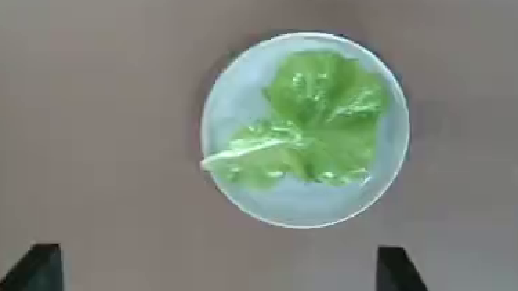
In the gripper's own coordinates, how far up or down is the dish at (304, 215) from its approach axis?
11.9 cm down
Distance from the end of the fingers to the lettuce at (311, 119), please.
33.5 cm
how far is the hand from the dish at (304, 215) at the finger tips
36.0 cm
